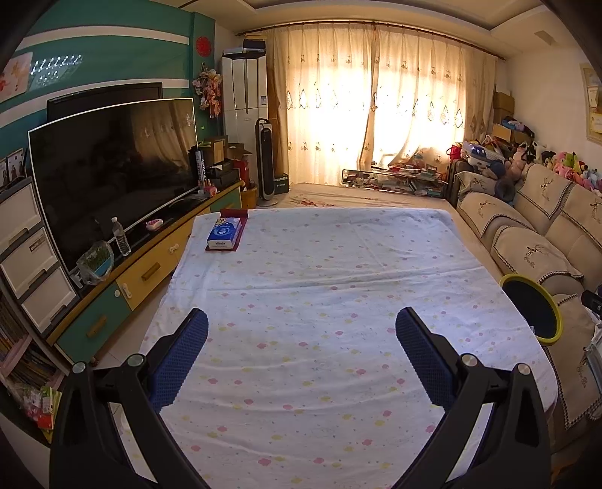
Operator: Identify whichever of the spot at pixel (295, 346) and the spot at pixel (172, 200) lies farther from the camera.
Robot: The spot at pixel (172, 200)
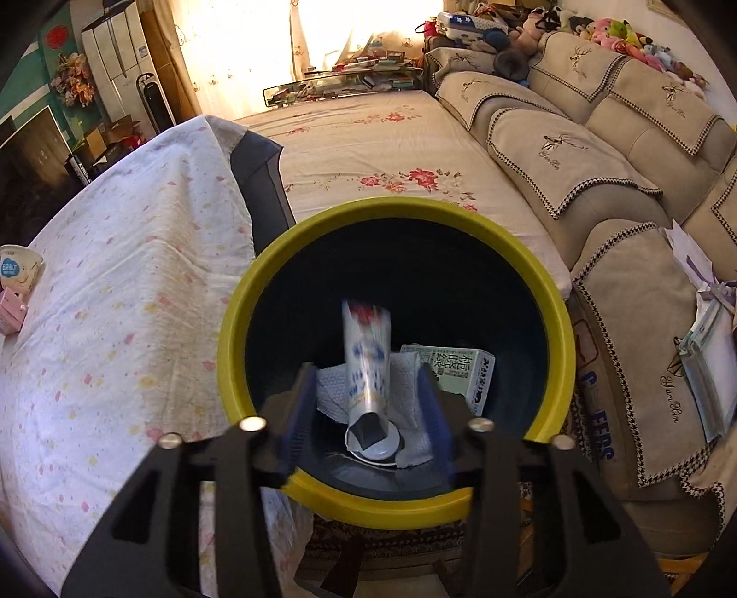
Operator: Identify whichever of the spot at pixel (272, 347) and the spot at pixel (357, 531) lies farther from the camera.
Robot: The spot at pixel (357, 531)
